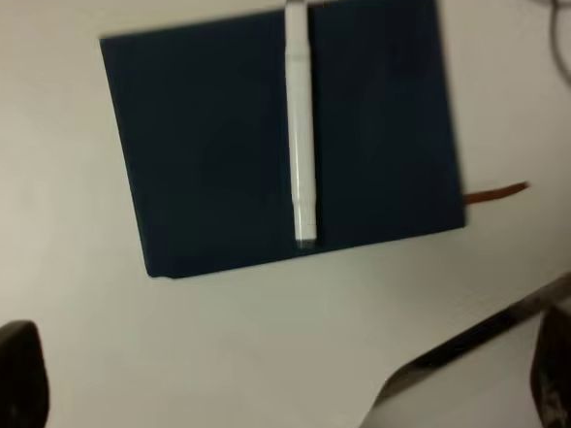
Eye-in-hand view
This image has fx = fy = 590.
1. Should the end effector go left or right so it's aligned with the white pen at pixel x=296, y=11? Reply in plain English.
For alignment with the white pen, the direction of travel is right.
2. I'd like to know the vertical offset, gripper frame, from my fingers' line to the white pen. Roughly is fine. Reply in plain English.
The vertical component of the white pen's offset from the gripper axis, in the wrist image, is 47 millimetres up.
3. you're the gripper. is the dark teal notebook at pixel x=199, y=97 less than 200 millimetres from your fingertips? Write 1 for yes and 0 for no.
0
